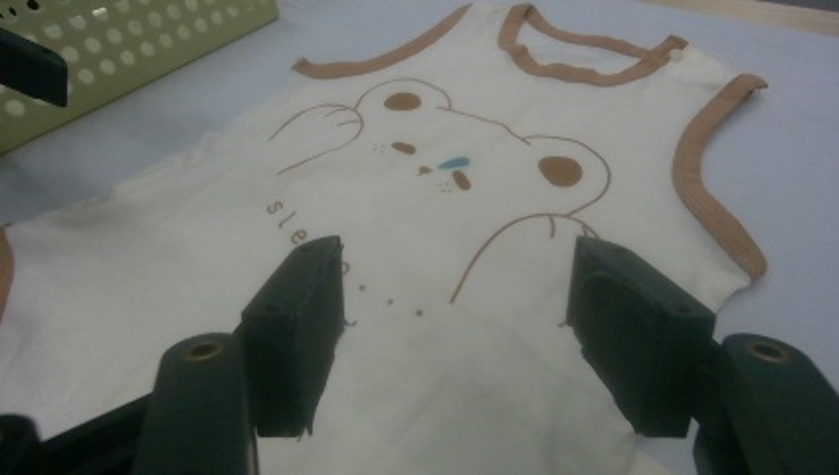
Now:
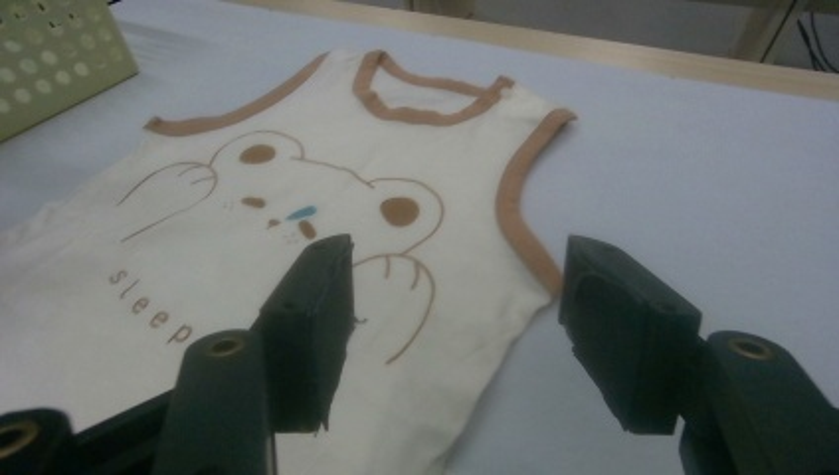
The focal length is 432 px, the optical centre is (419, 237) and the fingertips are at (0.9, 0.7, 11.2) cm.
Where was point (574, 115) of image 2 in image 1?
[764, 83]
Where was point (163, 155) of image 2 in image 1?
[309, 96]
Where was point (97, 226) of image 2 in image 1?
[253, 158]
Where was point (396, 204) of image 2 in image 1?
[556, 163]
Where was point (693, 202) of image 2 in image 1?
out of view
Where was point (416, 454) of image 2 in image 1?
[605, 424]
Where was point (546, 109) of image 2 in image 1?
[729, 74]
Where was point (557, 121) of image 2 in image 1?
[744, 88]
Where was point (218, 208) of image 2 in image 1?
[368, 151]
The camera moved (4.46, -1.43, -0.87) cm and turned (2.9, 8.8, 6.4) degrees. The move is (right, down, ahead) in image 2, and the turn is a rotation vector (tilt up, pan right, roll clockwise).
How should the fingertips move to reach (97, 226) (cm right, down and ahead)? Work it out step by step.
In image 1: (253, 158)
Lens distortion: small
Corrected for the turn = (253, 158) rotated by (-2.9, -8.8, -6.4) degrees = (166, 199)
Disparity in x = 166 − 97 = 69 px
Pixels from centre = 166 − 419 = -253 px
Depth = (focal length × move right − pixels from centre × move ahead) ÷ disparity = (432 × 4.46 − (-253) × (-0.87)) ÷ 69 = (1926.72 − 220.11) ÷ 69 = 1706.61 ÷ 69 = 24.7 cm
Right of the camera ≈ -18.6 cm
Down from the camera ≈ -0.7 cm
Offset = (right, down, depth) − fingertips = (-18.6, -0.7, 24.7) − (0.9, 0.7, 11.2) = (-19.5, -1.4, 13.5) cm
Between the fingers? no
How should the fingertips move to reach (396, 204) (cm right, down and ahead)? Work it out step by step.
In image 1: (556, 163)
Lens distortion: small
Corrected for the turn = (556, 163) rotated by (-2.9, -8.8, -6.4) degrees = (478, 177)
Disparity in x = 478 − 396 = 82 px
Pixels from centre = 478 − 419 = 59 px
Depth = (focal length × move right − pixels from centre × move ahead) ÷ disparity = (432 × 4.46 − 59 × (-0.87)) ÷ 82 = (1926.72 − (-51.33)) ÷ 82 = 1978.05 ÷ 82 = 24.1 cm
Right of the camera = (x − centre x) × depth ÷ focal length = (396 − 419) × 24.1 ÷ 432 = -1.3 cm
Down from the camera = (y − centre y) × depth ÷ focal length = (204 − 237) × 24.1 ÷ 432 = -1.8 cm
Offset = (right, down, depth) − fingertips = (-1.3, -1.8, 24.1) − (0.9, 0.7, 11.2) = (-2.2, -2.5, 12.9) cm
Between the fingers? no
